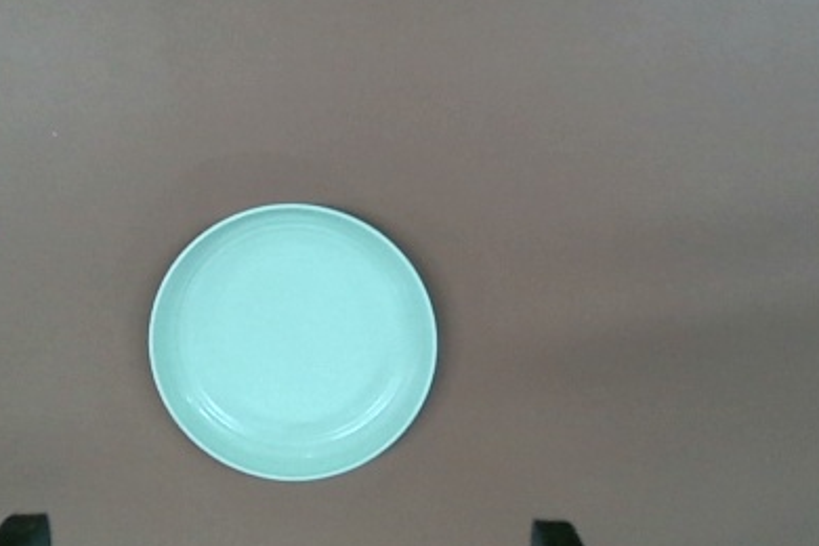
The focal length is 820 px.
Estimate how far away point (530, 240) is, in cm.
57.5
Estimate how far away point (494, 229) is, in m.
0.573
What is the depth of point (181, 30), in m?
0.550
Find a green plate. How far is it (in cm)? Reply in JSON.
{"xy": [292, 341], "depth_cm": 58.1}
